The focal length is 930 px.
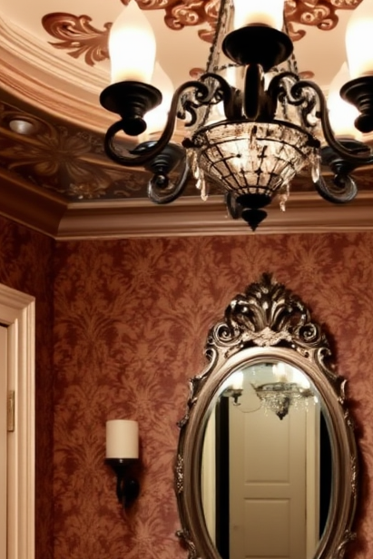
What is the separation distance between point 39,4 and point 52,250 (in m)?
1.33

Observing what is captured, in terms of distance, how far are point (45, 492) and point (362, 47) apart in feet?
7.19

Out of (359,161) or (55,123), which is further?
(55,123)

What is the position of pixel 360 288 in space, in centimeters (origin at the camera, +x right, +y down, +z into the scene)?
(59, 3, 312)

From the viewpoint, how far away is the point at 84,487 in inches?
127

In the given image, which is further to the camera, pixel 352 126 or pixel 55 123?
pixel 55 123

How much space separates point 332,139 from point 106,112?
108 centimetres

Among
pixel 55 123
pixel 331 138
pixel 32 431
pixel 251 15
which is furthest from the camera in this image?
pixel 32 431

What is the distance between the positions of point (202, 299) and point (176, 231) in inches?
10.0

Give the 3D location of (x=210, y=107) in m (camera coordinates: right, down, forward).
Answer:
(0.04, -0.29, 1.55)

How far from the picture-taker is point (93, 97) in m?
2.47

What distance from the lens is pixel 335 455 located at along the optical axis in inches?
119

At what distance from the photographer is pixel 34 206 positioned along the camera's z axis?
311 centimetres

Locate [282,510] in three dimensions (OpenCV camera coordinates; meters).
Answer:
(0.32, 0.76, 3.05)

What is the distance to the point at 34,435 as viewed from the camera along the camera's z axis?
3048 millimetres

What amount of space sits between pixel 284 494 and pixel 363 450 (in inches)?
11.8

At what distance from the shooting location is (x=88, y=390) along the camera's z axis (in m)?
3.26

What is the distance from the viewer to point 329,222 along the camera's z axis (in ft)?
10.3

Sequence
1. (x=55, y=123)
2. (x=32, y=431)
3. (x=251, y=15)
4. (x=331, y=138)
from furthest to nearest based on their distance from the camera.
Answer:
1. (x=32, y=431)
2. (x=55, y=123)
3. (x=331, y=138)
4. (x=251, y=15)

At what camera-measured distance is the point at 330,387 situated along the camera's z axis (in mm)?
3051

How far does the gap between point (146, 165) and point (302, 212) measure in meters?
1.58

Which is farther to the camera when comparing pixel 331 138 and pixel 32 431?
pixel 32 431

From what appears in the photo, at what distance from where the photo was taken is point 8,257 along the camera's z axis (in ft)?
9.91
